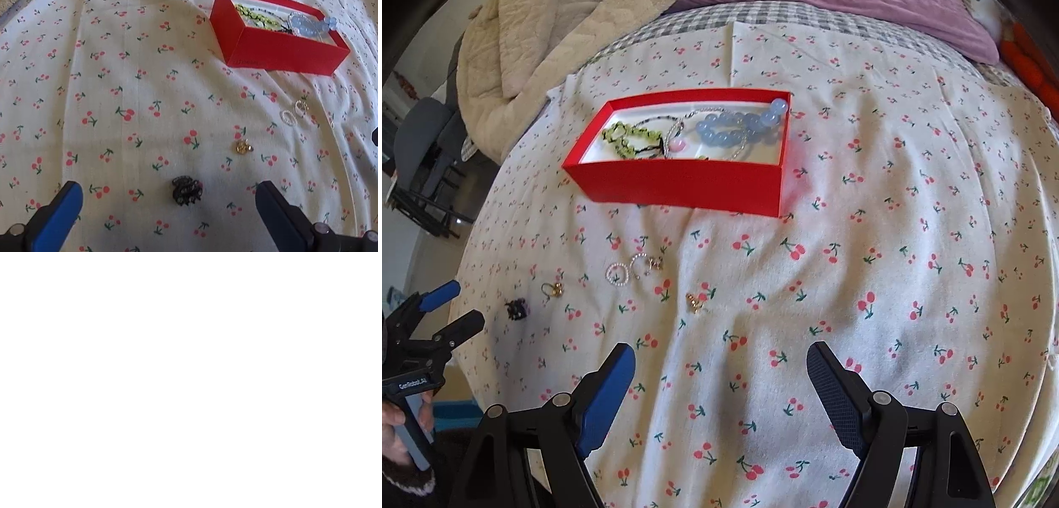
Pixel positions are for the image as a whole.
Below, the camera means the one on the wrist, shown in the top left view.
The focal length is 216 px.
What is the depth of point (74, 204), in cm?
10.0
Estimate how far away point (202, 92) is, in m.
0.211
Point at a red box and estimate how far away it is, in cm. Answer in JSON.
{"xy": [282, 54], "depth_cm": 21.0}
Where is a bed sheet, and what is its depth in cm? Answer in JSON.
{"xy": [114, 72], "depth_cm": 22.1}
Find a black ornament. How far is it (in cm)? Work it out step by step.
Location: (186, 191)
Edge pixels: (187, 175), (187, 205)
Span in the image = 205 - 175 = 30 px
Actual span: about 2.4 cm
Distance = focal length * actual span / span in the image = 216 * 2.4 / 30 = 17.3 cm
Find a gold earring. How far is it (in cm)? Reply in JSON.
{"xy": [242, 146], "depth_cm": 18.9}
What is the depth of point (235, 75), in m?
0.218
